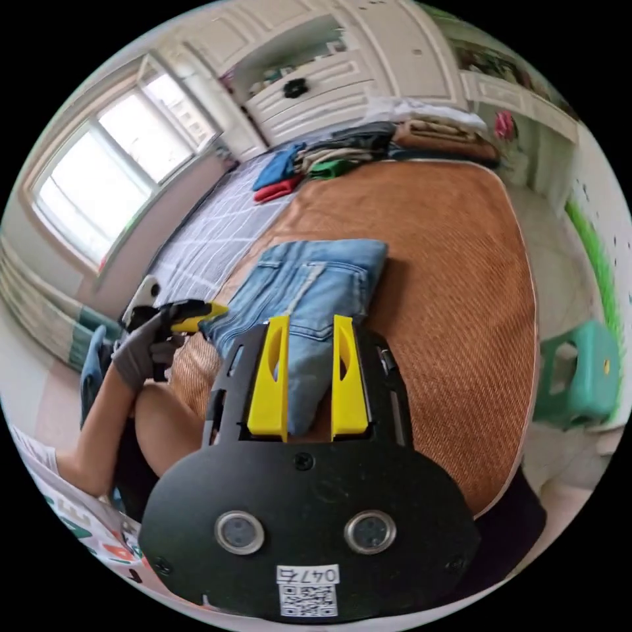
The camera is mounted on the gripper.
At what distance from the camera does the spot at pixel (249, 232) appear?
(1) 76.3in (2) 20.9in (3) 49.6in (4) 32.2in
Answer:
2
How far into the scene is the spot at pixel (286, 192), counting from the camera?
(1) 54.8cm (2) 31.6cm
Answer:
1
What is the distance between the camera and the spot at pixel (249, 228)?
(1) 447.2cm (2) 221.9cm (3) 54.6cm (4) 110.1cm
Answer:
3
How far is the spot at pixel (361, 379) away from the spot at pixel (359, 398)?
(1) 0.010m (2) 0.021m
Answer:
1
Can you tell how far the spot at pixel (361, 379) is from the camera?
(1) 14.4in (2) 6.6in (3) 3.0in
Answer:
3
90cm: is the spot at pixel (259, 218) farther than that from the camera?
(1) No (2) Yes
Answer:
1
